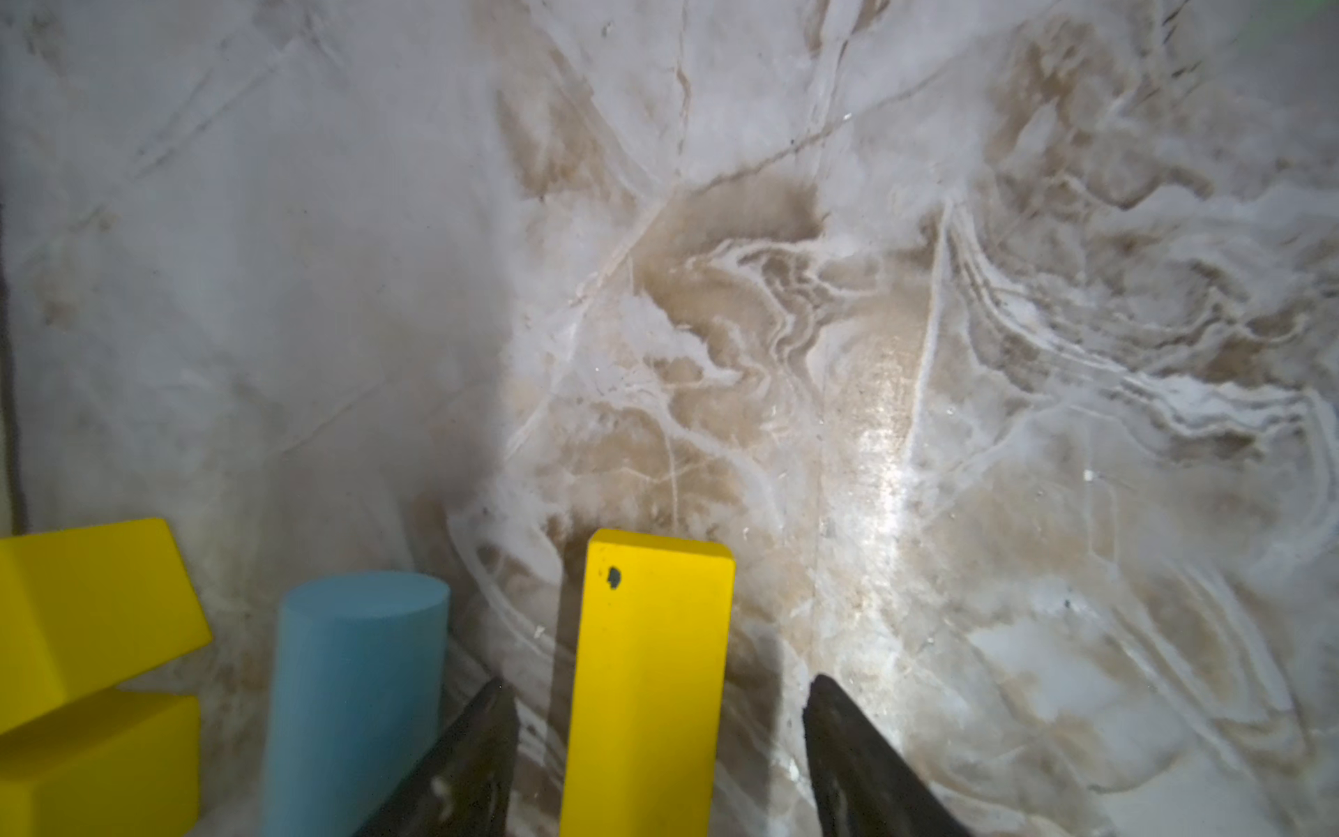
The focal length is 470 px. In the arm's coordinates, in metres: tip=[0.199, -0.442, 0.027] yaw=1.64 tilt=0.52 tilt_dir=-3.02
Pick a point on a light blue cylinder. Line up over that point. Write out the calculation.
Light blue cylinder: pixel (356, 695)
Going straight down, the gripper lands at: (662, 700)
Gap right in the picture ≈ -0.054 m
Gap up in the picture ≈ 0.007 m
Picture right, in the arm's axes = (cos(yaw), sin(yaw)) = (cos(1.64), sin(1.64)) = (-0.069, 0.998)
Picture up, in the arm's axes = (-sin(yaw), cos(yaw)) = (-0.998, -0.069)
Move = gap right × picture right + gap up × picture up = -0.054 × (-0.069, 0.998) + 0.007 × (-0.998, -0.069) = (-0.003, -0.054) m
Goal = tip + move = (0.199, -0.442) + (-0.003, -0.054) = (0.196, -0.496) m
Distance to move = √((-0.003)² + (-0.054)²) = 0.054 m
Lined up already (within 0.02 m)? 0.054 ≥ 0.02, so no
